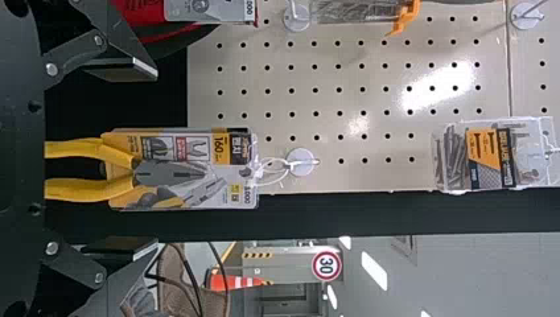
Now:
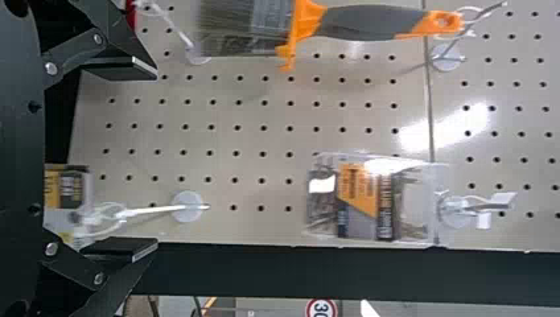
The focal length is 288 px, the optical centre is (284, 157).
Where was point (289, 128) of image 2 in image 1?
[385, 89]
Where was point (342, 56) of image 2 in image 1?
[430, 18]
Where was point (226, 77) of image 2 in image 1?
[324, 42]
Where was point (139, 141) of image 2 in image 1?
[250, 106]
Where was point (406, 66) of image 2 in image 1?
[488, 26]
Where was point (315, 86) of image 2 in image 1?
[406, 49]
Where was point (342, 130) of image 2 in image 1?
[432, 88]
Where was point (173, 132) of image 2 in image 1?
[281, 96]
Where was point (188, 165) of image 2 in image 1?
[297, 126]
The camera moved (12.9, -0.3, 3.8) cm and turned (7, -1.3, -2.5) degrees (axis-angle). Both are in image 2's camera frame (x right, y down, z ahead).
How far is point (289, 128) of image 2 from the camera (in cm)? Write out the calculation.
Match in image 1: (385, 89)
Lens distortion: small
With the camera's turn undone = (385, 89) rotated by (-7, 1.3, 2.5) degrees = (392, 129)
Parallax in x = 392 - 289 = 103 px
Pixels from centre = 392 - 284 = 108 px
Depth = (focal length * move right - pixels from centre * move ahead) / parallax = (288 * 12.9 - 108 * 3.8) / 103 = (3715.2 - 410.4) / 103 = 3304.8 / 103 = 32.1 cm
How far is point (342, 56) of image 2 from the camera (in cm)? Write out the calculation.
Match in image 1: (430, 18)
Lens distortion: small
With the camera's turn undone = (430, 18) rotated by (-7, 1.3, 2.5) degrees = (436, 64)
Parallax in x = 436 - 342 = 94 px
Pixels from centre = 436 - 284 = 152 px
Depth = (focal length * move right - pixels from centre * move ahead) / parallax = (288 * 12.9 - 152 * 3.8) / 94 = (3715.2 - 577.6) / 94 = 3137.6 / 94 = 33.4 cm
